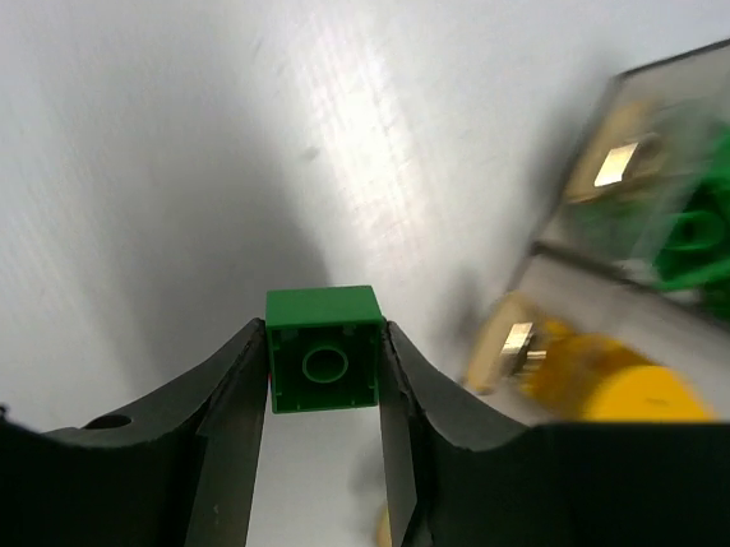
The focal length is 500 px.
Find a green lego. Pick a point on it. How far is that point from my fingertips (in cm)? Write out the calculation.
Where the fingertips would meet: pixel (325, 332), depth: about 14.9 cm
Green lego: pixel (324, 332), depth: about 14.2 cm
Ahead = object depth - fingertip depth = 14.2 - 14.9 = -0.7 cm
Right of the fingertips: about 0.0 cm
Down from the fingertips: about -0.1 cm
Distance = sqrt(ahead^2 + right^2 + down^2) = sqrt((-0.7)^2 + 0.0^2 + (-0.1)^2) = 0.7 cm
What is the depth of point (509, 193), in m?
0.212
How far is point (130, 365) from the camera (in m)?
0.211
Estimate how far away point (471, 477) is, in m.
0.046
